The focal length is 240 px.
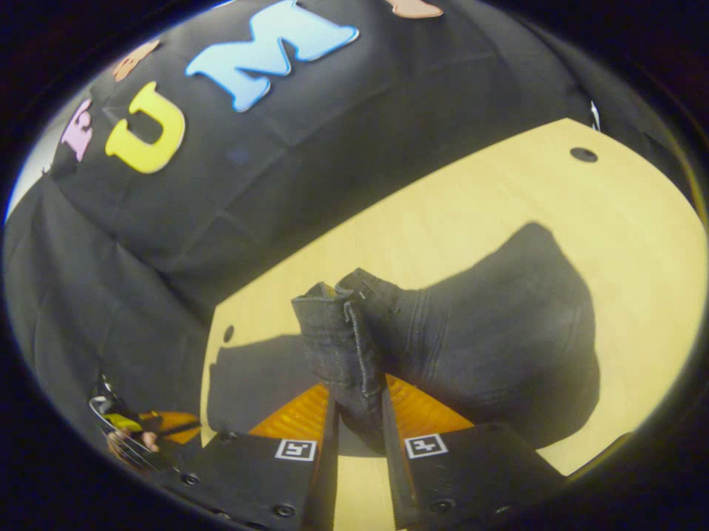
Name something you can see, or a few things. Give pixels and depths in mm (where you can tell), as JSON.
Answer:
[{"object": "pale wooden tabletop", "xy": [473, 214], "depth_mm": 299}, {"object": "denim", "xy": [341, 346]}]

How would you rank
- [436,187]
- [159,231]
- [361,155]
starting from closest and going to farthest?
[436,187] → [361,155] → [159,231]

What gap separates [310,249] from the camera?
0.490 meters

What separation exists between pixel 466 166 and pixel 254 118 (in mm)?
483

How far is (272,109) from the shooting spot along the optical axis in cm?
40.8

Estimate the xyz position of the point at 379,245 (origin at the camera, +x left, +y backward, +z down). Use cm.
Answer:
(-4.0, -37.2, -3.7)

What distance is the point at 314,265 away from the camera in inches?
17.55

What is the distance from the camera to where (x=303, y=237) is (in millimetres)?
669

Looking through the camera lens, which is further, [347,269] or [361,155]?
[361,155]

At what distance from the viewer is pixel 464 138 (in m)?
0.467

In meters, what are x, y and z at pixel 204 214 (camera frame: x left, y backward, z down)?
(0.453, -0.595, -0.179)

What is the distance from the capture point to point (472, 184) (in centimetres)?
33.4

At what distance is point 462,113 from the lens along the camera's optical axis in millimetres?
419

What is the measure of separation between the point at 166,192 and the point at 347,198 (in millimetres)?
571

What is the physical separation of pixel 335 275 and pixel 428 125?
452 millimetres

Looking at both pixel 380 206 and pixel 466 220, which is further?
pixel 380 206

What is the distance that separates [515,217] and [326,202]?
0.459m

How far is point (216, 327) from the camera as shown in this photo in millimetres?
579
